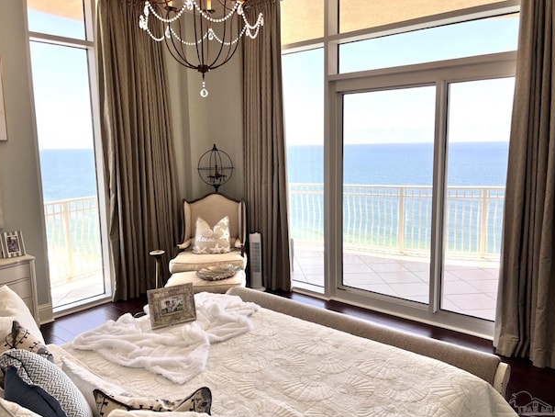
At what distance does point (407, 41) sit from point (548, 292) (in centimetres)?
223

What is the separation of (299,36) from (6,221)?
3.19 metres

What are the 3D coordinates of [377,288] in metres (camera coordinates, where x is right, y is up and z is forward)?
(0.97, -0.78, 4.24)

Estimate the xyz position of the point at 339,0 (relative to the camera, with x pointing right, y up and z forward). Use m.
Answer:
(0.58, 1.92, 4.01)

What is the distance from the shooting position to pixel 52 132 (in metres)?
4.07

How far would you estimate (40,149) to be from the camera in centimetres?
396

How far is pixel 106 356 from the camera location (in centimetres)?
204

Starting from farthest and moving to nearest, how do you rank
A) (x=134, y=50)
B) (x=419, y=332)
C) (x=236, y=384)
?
(x=134, y=50)
(x=419, y=332)
(x=236, y=384)

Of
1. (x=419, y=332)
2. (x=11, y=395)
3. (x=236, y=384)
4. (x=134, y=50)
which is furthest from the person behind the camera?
(x=134, y=50)

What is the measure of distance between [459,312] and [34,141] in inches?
154

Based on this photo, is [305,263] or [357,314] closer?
[357,314]

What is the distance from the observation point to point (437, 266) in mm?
3674

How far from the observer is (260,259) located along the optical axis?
4573mm

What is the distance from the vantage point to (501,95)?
10.8ft

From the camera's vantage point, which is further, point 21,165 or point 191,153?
point 191,153

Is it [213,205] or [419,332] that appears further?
[213,205]

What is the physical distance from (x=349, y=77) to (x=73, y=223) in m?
3.27

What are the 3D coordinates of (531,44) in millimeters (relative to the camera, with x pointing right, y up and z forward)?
(1659, 1069, 2854)

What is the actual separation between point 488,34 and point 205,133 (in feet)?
9.97

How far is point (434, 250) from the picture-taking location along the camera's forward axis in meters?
3.67

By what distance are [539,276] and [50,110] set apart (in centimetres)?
427

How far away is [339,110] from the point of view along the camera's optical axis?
164 inches

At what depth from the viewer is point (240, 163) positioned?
4.84 metres
